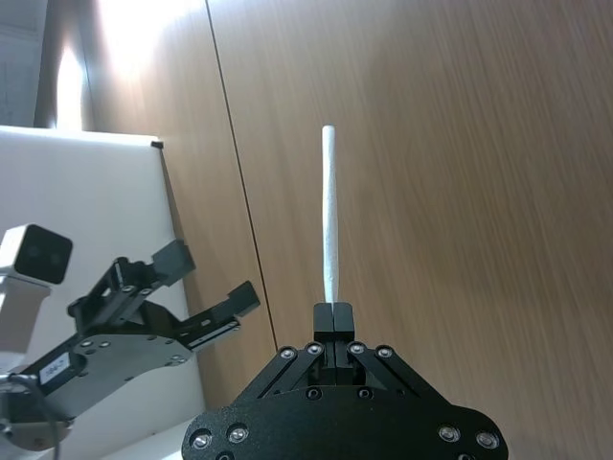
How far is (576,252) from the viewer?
0.26 m

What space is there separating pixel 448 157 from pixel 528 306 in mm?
135

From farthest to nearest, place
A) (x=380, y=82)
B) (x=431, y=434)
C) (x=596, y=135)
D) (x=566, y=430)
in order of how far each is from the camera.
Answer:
(x=380, y=82) → (x=566, y=430) → (x=596, y=135) → (x=431, y=434)

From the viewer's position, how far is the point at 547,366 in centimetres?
28.9

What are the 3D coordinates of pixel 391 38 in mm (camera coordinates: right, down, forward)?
(81, -179, 349)

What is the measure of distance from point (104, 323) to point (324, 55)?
347 mm

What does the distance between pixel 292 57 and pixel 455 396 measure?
41.9cm

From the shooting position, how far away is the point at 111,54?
1051mm

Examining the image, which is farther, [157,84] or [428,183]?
[157,84]

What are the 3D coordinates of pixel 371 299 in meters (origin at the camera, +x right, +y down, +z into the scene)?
(0.074, 0.076, 0.416)

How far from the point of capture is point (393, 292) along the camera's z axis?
39.1cm

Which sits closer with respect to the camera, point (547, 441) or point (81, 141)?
point (547, 441)

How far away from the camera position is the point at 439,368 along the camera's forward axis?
0.37 meters

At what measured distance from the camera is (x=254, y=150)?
22.03 inches

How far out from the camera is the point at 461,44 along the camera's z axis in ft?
0.98

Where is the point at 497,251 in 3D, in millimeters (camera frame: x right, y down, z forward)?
(155, 17, 300)

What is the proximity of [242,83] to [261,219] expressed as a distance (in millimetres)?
205

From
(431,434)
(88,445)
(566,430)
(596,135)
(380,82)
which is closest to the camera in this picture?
(431,434)

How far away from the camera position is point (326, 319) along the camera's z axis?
0.537 ft

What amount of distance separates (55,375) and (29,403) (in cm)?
3.1

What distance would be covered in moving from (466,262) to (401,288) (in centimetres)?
7.9

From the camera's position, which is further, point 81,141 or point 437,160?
point 81,141

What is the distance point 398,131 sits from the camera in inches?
14.05
